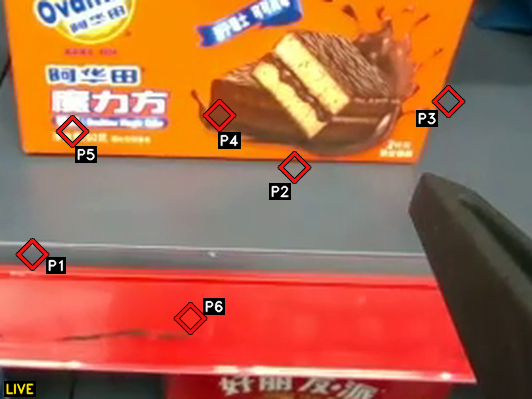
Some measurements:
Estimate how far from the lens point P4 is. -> Estimated at 27.1 centimeters.
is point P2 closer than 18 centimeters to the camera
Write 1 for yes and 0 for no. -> 0
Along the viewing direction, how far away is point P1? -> The camera is 22.9 centimeters from point P1.
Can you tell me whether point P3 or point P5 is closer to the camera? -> Looks like point P5.
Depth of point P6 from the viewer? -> It's roughly 24.3 centimeters from the lens.
